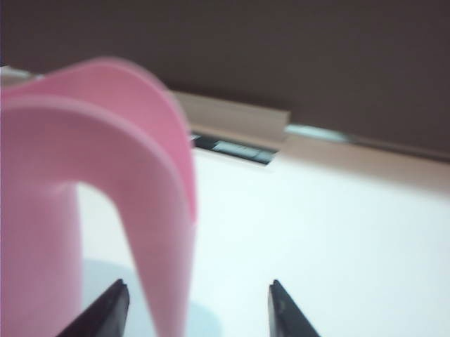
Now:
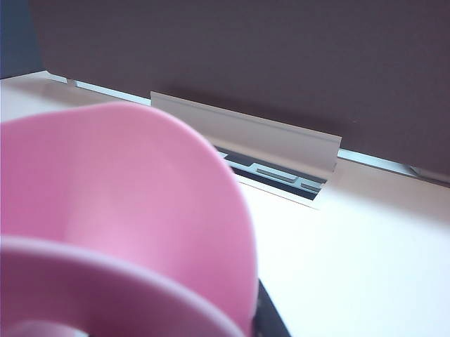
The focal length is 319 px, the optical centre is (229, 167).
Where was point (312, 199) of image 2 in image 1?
[265, 164]
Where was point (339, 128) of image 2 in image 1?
[288, 105]
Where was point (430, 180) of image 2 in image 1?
[364, 145]
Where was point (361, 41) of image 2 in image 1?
[300, 28]
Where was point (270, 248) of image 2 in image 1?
[230, 202]
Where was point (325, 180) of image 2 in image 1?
[277, 150]
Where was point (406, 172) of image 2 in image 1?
[345, 140]
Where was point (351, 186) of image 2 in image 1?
[299, 153]
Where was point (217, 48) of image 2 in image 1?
[177, 37]
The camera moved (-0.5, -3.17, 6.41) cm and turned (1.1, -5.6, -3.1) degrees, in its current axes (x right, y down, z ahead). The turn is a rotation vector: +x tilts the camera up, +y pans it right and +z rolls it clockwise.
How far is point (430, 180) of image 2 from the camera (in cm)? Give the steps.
In image 1: (364, 145)
Lens distortion: small
With the camera's turn undone = (364, 145) rotated by (-1.1, 5.6, 3.1) degrees = (403, 159)
Shift in x = 403 - 430 = -27 px
Pixels from centre = 403 - 229 = 174 px
Depth = (focal length · move right - pixels from centre · move ahead) / shift = (319 · (-0.5) - 174 · 6.41) / (-27) = (-159.5 - 1115.34) / (-27) = -1274.84 / (-27) = 47.2 cm
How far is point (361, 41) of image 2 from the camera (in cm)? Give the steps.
In image 1: (300, 28)
Lens distortion: small
With the camera's turn undone = (300, 28) rotated by (-1.1, 5.6, 3.1) degrees = (340, 36)
Shift in x = 340 - 361 = -21 px
Pixels from centre = 340 - 229 = 111 px
Depth = (focal length · move right - pixels from centre · move ahead) / shift = (319 · (-0.5) - 111 · 6.41) / (-21) = (-159.5 - 711.51) / (-21) = -871.01 / (-21) = 41.5 cm
